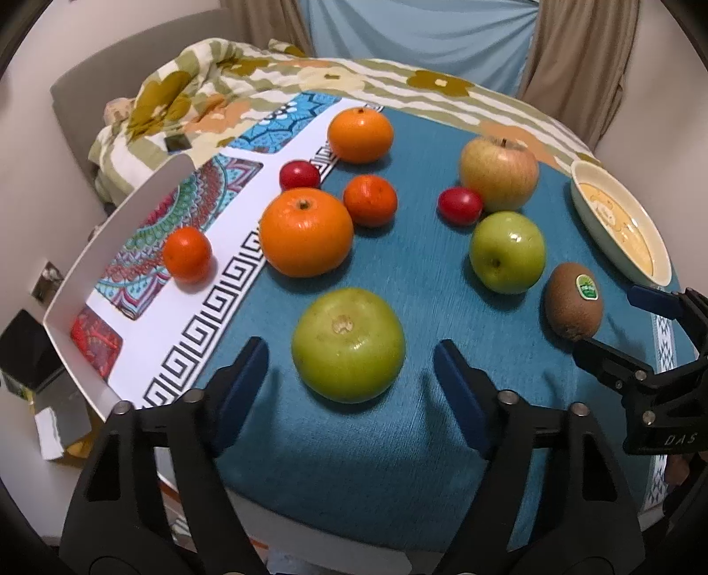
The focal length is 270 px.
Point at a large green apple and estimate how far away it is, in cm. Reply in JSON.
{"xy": [349, 345], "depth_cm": 10.4}
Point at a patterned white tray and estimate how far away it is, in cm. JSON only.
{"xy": [167, 214], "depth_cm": 19.9}
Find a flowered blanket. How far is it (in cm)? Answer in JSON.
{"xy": [265, 74], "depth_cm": 83.2}
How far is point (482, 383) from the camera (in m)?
0.081
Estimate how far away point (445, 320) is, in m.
0.160
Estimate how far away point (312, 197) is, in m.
0.153
